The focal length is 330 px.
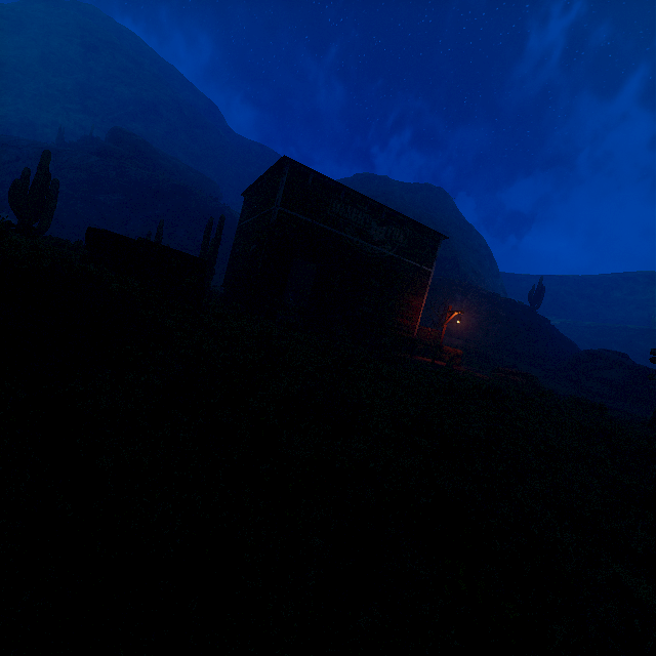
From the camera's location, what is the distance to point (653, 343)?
50531 millimetres

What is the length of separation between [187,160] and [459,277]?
68924 mm

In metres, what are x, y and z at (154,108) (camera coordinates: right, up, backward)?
(-42.14, 53.33, -79.56)

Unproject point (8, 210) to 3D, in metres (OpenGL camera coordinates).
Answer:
(-32.64, 12.00, -33.53)

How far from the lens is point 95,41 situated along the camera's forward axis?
79750 mm

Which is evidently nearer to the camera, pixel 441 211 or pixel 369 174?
pixel 441 211

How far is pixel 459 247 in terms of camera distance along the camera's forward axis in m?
49.7

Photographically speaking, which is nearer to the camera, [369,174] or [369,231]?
[369,231]

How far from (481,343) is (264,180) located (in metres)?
25.2

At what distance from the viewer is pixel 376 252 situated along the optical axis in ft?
57.4

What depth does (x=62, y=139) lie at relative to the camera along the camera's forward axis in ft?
162

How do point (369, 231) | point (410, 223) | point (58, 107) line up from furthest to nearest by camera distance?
point (58, 107) → point (410, 223) → point (369, 231)

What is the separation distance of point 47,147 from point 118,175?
35.2 feet

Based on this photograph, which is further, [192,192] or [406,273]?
[192,192]

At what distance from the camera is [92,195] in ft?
123

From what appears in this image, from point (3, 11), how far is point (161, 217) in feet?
276

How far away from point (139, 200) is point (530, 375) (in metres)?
43.1

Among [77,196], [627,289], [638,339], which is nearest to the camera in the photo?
[77,196]

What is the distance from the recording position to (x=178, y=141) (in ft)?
260

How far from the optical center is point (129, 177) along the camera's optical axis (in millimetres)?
40188

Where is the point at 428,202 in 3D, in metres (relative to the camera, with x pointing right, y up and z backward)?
(19.07, 23.72, -61.97)

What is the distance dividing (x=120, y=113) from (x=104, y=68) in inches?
721

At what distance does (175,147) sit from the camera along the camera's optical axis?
7650 centimetres
